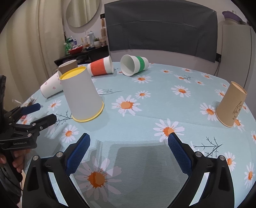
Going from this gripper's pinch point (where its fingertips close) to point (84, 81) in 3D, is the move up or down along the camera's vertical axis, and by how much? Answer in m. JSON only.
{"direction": "up", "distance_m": 0.078}

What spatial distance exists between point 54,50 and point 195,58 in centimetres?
161.0

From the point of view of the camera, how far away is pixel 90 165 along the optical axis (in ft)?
0.373

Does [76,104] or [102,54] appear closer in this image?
[76,104]

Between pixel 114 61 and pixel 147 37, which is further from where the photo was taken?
pixel 114 61

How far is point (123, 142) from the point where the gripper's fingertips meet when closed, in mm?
24

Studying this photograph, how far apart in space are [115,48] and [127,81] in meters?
0.863

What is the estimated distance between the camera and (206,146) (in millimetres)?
115

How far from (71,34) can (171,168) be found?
156.3cm

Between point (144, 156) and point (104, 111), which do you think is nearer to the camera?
point (144, 156)

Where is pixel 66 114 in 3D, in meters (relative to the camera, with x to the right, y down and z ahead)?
(-0.144, 0.019, 0.199)

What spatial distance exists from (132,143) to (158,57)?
0.945 metres

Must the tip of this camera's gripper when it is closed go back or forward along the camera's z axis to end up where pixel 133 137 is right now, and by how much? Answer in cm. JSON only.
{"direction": "forward", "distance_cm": 2.1}

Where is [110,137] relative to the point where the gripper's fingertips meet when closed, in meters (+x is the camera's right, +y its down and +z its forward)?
(-0.028, 0.013, 0.022)

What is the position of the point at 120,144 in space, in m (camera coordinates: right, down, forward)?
(-0.011, 0.058, 0.140)

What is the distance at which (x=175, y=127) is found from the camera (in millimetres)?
156

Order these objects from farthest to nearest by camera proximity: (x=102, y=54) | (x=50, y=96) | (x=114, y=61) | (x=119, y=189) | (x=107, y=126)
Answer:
(x=114, y=61)
(x=102, y=54)
(x=50, y=96)
(x=107, y=126)
(x=119, y=189)

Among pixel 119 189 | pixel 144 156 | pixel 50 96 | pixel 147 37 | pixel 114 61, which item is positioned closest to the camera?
pixel 119 189

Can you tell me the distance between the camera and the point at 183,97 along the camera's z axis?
21.9 centimetres

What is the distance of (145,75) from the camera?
1.069ft

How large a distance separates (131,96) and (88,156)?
0.163 meters

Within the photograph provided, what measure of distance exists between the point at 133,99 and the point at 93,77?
213 millimetres

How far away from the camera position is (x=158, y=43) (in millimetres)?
758

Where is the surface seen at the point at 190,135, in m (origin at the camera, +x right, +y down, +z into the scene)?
(0.108, 0.050, 0.137)

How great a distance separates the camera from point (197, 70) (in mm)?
771

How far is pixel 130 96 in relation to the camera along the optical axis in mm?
234

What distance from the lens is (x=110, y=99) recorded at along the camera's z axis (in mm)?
232
